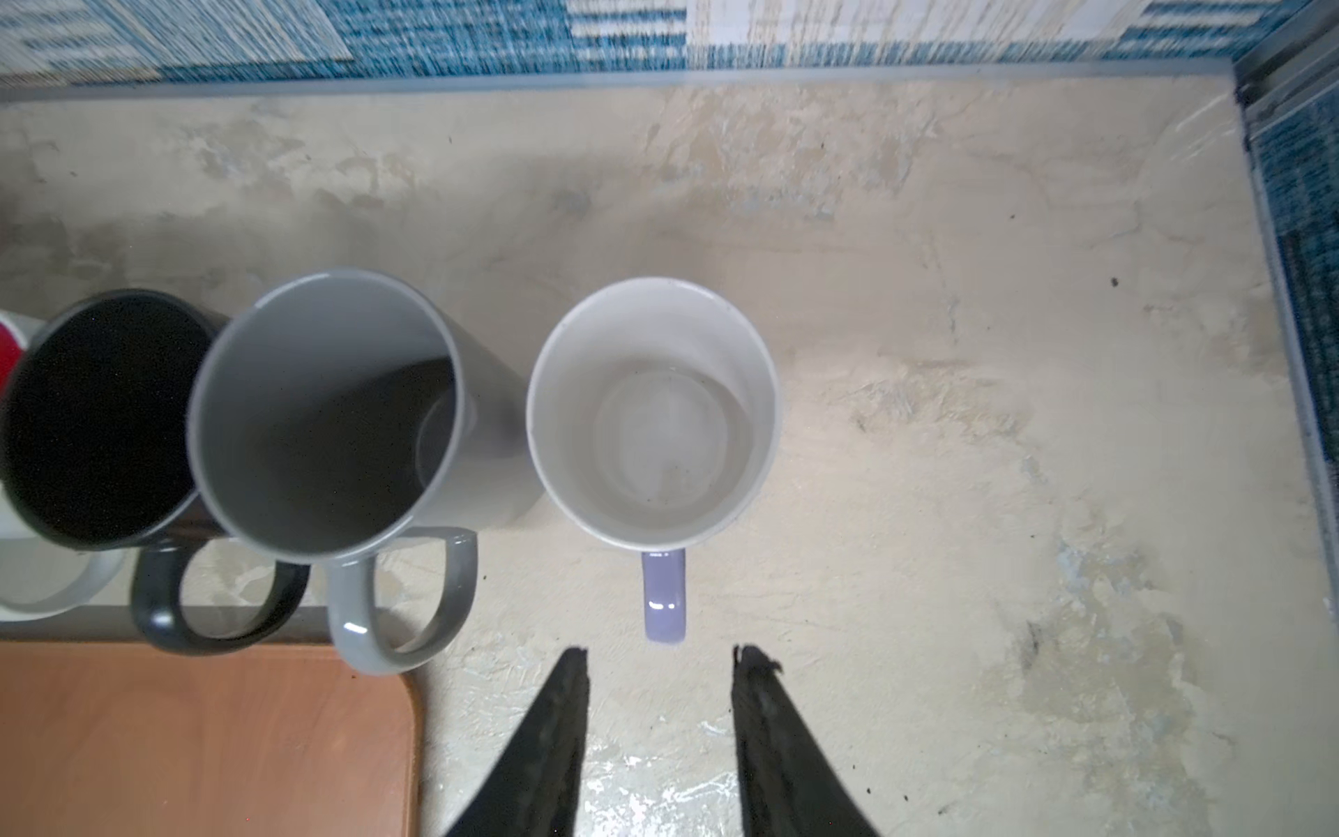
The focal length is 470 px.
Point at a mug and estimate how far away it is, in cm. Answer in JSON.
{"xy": [356, 425], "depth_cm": 19.3}
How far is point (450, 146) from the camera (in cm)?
27.4
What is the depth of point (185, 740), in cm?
22.6
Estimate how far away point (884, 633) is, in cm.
22.5
